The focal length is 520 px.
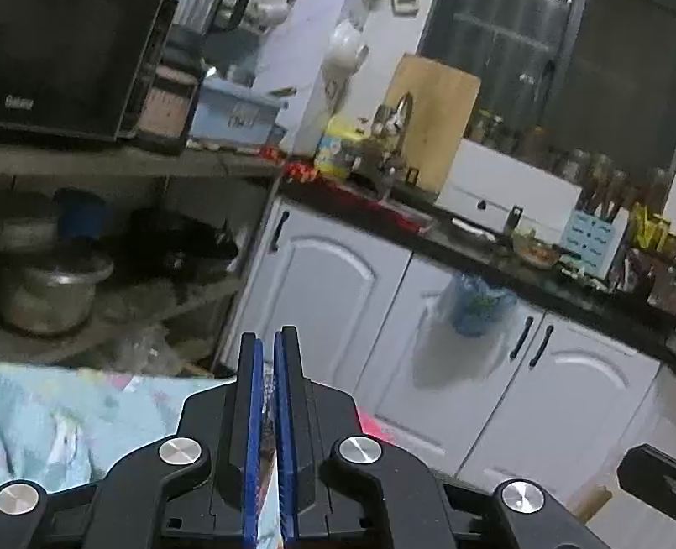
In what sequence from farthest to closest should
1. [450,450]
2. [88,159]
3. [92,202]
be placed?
[450,450] → [92,202] → [88,159]

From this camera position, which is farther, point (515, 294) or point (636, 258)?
point (636, 258)

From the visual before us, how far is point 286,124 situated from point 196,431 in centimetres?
166.3

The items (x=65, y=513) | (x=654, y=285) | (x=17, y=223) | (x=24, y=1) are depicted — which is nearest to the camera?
(x=65, y=513)

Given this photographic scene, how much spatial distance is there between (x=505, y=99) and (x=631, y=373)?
1.16m

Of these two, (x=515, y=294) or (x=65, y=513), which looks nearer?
(x=65, y=513)

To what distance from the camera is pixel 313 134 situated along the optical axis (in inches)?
71.80

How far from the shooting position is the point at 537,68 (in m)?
1.87

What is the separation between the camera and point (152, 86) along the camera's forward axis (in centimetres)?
81.9

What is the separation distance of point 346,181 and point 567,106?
0.94m

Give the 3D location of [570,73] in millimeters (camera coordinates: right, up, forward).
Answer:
(953, 763, 1807)

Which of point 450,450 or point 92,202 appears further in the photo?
point 450,450

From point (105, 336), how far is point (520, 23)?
190.7 centimetres

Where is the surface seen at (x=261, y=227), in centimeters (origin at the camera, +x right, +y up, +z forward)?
(-21.6, 13.2, 145.7)

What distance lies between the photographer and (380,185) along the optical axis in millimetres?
1770

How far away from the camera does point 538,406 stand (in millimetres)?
1376

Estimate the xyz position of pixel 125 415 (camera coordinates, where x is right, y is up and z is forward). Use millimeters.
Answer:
(-221, -155, 506)

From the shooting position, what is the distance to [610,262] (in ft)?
5.67

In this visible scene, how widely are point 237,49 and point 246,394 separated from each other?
4.411 feet

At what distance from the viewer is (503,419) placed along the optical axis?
55.50 inches

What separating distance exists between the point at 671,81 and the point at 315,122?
57.83 inches

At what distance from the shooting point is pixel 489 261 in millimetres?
1388

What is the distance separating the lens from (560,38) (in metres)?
1.81
